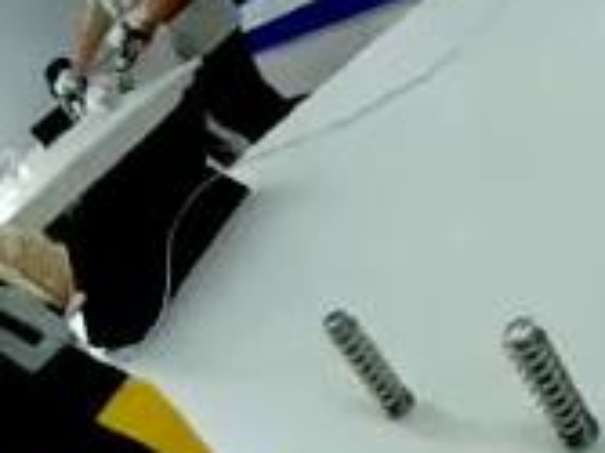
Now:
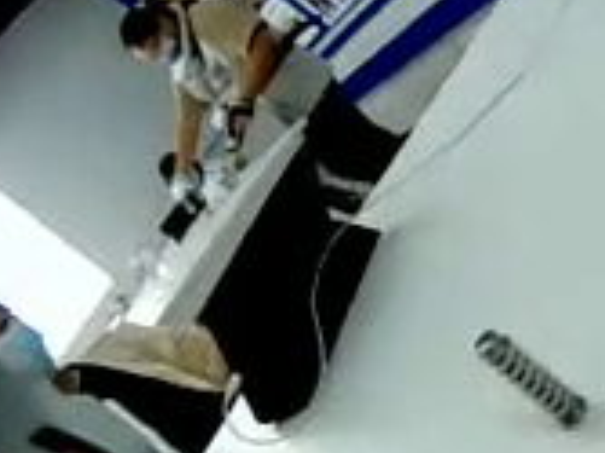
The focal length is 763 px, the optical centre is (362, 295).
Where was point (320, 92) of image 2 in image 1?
[222, 36]
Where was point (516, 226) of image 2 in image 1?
[383, 218]
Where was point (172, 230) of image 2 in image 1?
[42, 134]
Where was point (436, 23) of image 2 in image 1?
[354, 1]
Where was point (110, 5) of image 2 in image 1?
out of view
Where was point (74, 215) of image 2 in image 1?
out of view
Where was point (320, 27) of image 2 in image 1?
out of view
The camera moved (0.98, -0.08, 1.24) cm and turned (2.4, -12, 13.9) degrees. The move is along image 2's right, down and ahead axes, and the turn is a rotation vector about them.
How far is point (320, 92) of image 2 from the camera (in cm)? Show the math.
Same point in image 1: (222, 36)
Lens distortion: too large to triangulate
Depth by eye ≈ 255.1 cm
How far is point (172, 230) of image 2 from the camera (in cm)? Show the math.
Same point in image 1: (42, 134)
Lens distortion: too large to triangulate
Depth by eye ≈ 351.3 cm
